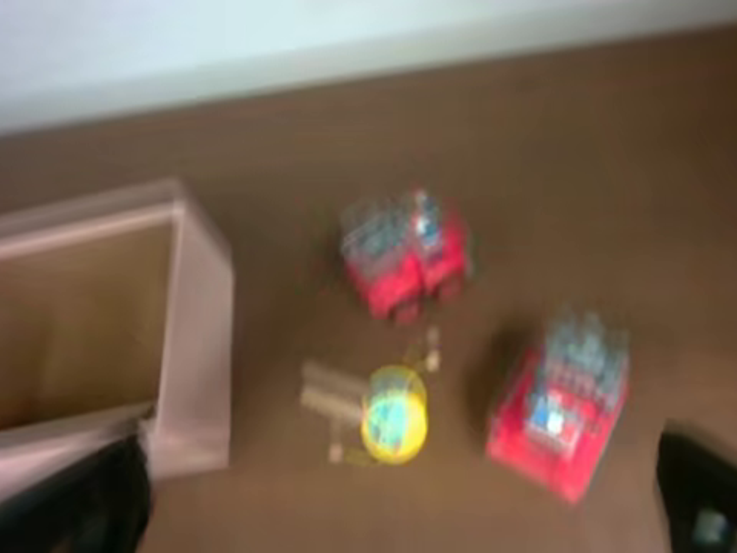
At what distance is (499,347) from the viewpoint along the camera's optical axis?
1.310 feet

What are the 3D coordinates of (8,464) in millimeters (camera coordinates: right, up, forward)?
(-238, -125, 338)

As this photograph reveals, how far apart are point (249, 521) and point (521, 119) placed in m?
0.457

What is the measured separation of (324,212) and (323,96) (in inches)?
7.11

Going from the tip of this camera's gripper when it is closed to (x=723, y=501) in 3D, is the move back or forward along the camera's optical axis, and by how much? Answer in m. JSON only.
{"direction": "back", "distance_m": 0.025}

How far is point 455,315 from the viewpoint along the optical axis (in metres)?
0.421

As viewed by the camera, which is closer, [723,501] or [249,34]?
[723,501]

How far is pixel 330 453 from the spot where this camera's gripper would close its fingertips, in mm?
305

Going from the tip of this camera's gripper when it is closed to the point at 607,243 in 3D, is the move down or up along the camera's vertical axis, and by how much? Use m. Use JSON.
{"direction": "up", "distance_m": 0.064}

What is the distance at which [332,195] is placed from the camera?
1.690 feet

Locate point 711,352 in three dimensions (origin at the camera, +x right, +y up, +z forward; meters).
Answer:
(0.263, -0.058, 0.368)

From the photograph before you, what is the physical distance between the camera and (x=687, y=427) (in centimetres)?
34.5

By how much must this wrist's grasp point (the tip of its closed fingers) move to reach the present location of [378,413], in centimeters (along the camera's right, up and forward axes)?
(0.4, -7.0, 28.4)

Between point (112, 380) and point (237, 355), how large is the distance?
4.43 inches

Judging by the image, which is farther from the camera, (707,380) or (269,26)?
(269,26)

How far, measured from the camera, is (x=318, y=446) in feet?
1.264

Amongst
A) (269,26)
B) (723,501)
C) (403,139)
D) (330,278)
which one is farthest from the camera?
(269,26)

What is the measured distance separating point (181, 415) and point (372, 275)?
164 millimetres

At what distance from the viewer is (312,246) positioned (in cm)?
48.5

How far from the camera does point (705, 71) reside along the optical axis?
0.516 metres

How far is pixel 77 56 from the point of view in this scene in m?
0.622

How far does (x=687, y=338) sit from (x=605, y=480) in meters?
0.131

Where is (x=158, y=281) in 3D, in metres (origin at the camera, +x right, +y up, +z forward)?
(-0.196, -0.005, 0.475)

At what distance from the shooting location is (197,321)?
1.260 feet

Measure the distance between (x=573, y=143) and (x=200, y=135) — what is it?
423 mm

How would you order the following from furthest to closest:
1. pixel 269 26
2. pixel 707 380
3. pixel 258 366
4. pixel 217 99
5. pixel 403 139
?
pixel 217 99 → pixel 269 26 → pixel 403 139 → pixel 258 366 → pixel 707 380

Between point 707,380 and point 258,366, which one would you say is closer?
point 707,380
